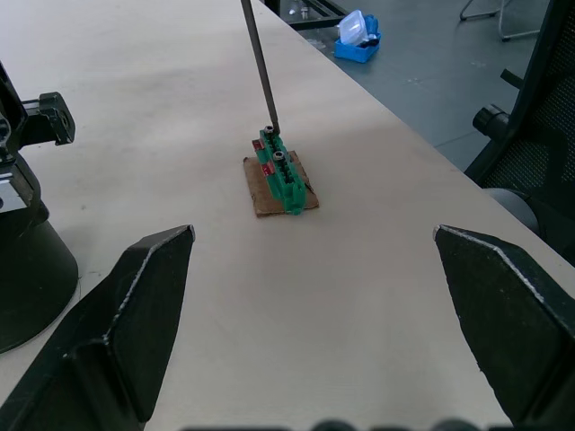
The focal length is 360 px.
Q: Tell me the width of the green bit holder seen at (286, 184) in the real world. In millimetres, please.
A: 15 millimetres.
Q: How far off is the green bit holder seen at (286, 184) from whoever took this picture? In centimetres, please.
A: 15 centimetres.
